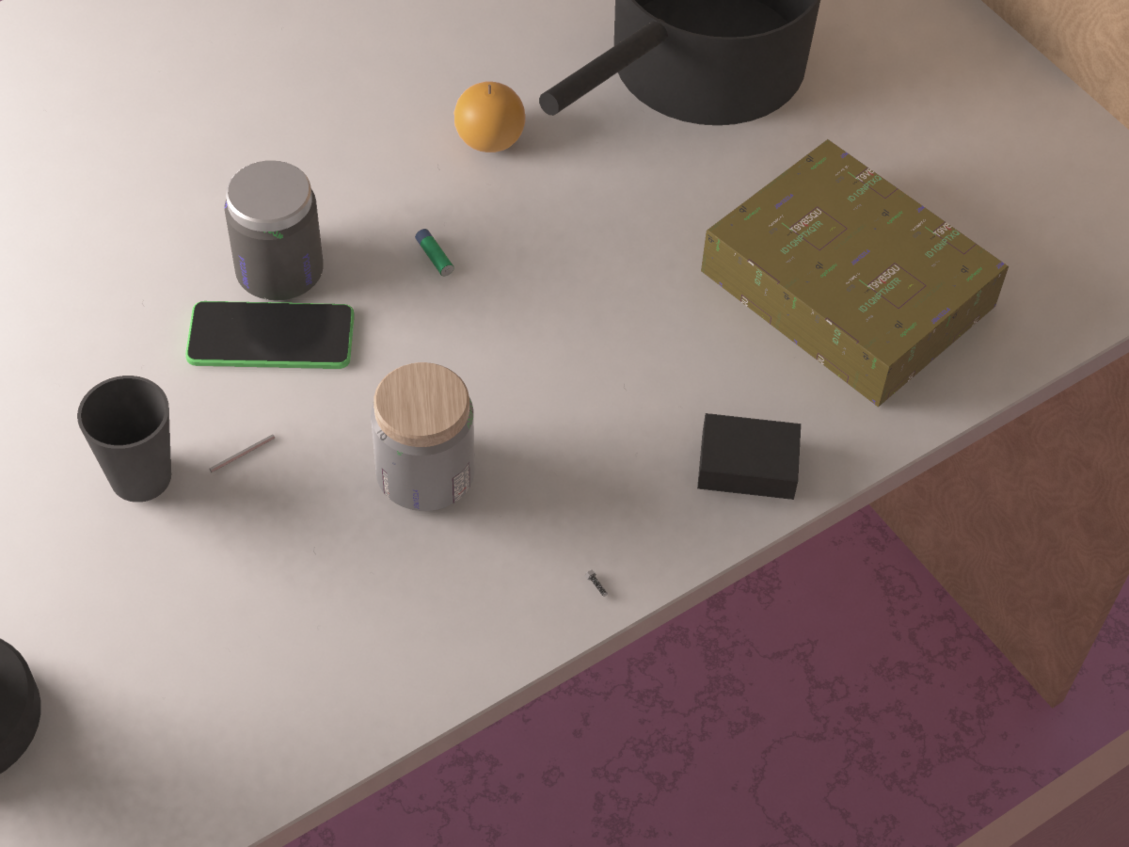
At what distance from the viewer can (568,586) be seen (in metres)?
1.552

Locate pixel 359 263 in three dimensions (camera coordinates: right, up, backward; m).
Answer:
(-0.187, 0.147, -1.746)

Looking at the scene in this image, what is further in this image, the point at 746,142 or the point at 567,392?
the point at 746,142

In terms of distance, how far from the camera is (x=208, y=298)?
5.632 ft

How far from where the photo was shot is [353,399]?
1.656 m

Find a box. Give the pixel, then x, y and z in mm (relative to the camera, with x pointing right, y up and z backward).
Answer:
(749, 456), at (155, -28, -1597)

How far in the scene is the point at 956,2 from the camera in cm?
197.5

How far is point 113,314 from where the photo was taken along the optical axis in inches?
67.04

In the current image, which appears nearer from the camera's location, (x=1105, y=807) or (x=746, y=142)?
(x=1105, y=807)

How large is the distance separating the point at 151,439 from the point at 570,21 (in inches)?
27.06

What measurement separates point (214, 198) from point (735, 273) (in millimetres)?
492

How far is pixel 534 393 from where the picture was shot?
1.665m

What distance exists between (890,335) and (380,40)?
0.622m

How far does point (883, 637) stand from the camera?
2562 millimetres

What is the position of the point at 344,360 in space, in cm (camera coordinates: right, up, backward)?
(-19.2, 5.5, -167.0)

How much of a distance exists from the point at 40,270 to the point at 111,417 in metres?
0.232

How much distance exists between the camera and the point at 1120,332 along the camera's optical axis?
172.4cm

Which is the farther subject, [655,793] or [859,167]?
[655,793]
